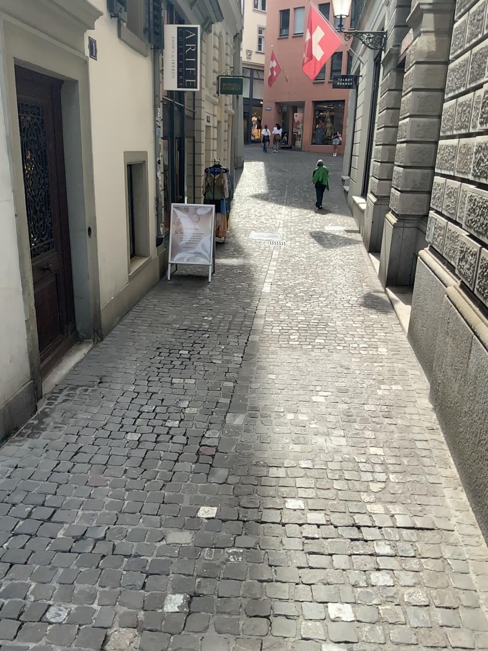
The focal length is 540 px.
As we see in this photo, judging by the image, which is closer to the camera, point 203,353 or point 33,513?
point 33,513

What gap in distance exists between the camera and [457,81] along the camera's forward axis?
4.12 metres

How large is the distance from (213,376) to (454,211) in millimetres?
2259

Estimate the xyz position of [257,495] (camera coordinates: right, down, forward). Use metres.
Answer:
(0.07, 0.94, 2.86)

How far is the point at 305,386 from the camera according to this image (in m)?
4.27

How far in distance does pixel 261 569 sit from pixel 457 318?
6.32ft

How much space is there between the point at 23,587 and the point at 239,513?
102 cm

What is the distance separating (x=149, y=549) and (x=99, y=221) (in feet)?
10.5

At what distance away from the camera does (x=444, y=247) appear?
164 inches

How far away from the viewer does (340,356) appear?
16.0 ft

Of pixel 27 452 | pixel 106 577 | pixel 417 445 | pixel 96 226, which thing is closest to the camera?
pixel 106 577

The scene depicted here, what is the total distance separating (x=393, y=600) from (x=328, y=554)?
0.35 meters

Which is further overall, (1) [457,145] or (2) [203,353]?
(2) [203,353]

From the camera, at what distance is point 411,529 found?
262cm

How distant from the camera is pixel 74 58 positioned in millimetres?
4125

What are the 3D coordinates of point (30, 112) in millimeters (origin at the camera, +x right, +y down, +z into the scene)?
(-1367, -1327, 3477)

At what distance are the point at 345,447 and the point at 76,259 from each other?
280 centimetres

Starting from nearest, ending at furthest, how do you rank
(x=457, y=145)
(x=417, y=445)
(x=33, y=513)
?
(x=33, y=513)
(x=417, y=445)
(x=457, y=145)

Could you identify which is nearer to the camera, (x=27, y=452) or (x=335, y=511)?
(x=335, y=511)

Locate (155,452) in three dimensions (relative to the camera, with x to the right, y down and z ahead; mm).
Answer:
(-529, 808, 3254)

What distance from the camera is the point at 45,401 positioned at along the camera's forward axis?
12.4 ft

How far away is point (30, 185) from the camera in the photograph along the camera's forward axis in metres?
3.50

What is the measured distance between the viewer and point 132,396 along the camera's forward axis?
3990mm
